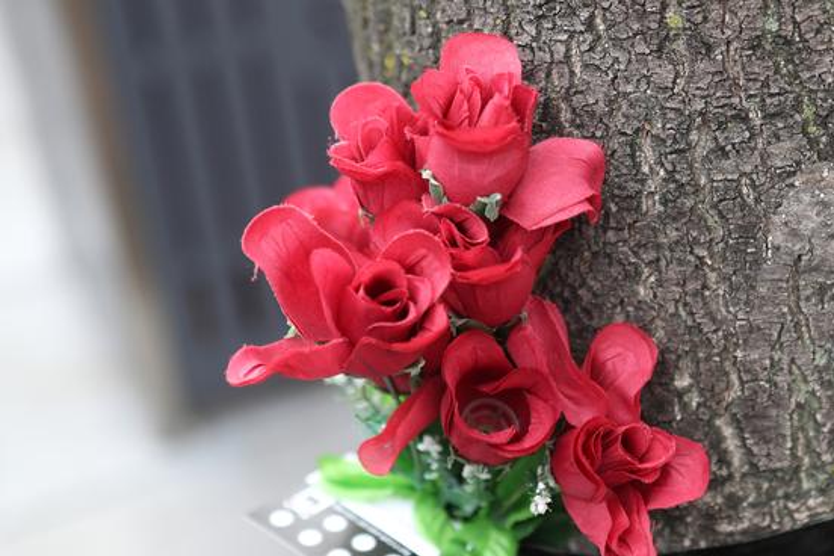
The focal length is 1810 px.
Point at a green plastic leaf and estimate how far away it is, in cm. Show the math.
Location: (360, 481)
Endpoints: (319, 470), (411, 493)
Size in the image = sqrt((411 - 319)**2 + (493 - 470)**2) = 95 px
True size ~ 3.8 cm
Depth = focal length * true size / size in the image = 1810 * 3.8 / 95 = 72.4 cm
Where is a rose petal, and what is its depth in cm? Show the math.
Location: (292, 265)
Endpoints: (271, 207), (322, 340)
Size in the image = sqrt((322 - 271)**2 + (340 - 207)**2) = 142 px
True size ~ 4.7 cm
Depth = focal length * true size / size in the image = 1810 * 4.7 / 142 = 59.9 cm
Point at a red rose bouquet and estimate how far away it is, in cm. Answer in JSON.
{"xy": [467, 324], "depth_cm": 62.5}
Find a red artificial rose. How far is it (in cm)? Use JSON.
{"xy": [611, 437], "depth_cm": 61.9}
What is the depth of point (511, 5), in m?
0.636
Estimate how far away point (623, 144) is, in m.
0.631
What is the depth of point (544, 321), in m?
0.630
